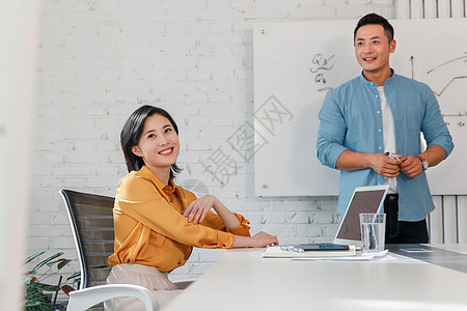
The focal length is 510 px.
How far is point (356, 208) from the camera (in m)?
1.714
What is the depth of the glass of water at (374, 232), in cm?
141.5
